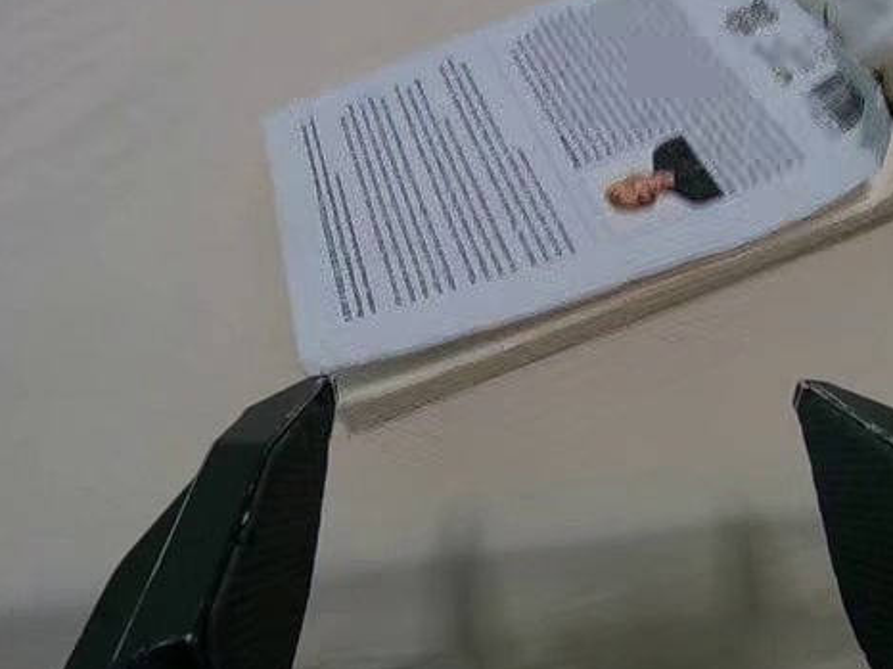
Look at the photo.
the book at <591, 160>_width (inches): 8.0
